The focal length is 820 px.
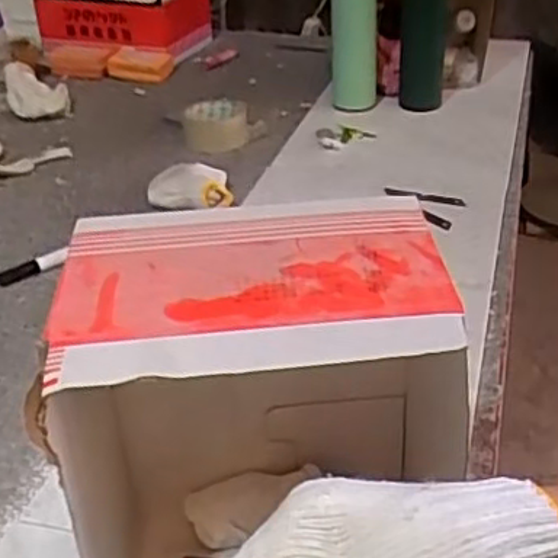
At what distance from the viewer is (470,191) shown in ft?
3.281

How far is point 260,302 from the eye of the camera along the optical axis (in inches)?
14.57

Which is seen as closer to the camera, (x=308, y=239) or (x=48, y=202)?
(x=308, y=239)

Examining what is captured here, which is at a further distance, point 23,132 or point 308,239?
point 23,132

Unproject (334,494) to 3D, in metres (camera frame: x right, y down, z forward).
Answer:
(0.021, 0.080, 0.302)

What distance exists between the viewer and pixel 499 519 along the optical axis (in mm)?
300

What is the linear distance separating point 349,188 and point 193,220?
63.4 centimetres

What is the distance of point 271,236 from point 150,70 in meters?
1.069

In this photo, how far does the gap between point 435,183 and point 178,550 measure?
609 mm

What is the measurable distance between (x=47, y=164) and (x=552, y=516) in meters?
0.950

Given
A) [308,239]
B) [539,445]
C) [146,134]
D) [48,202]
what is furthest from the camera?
[539,445]

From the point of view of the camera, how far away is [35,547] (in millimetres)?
573

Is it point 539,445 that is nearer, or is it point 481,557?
point 481,557

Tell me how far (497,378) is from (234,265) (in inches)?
16.01

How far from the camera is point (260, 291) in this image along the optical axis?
1.232 feet

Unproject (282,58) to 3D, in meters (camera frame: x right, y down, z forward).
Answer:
(0.008, -0.397, 1.493)

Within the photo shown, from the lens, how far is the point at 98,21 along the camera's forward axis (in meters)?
1.460

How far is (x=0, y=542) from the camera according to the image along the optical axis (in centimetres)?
57.8

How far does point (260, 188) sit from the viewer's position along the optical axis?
104.0 cm

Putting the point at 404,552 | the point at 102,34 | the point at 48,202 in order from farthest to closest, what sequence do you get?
the point at 102,34, the point at 48,202, the point at 404,552

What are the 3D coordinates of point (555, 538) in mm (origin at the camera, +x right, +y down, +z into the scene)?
(105, 98, 304)

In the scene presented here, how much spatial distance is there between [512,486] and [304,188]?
744mm

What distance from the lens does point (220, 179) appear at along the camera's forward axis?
1019 mm
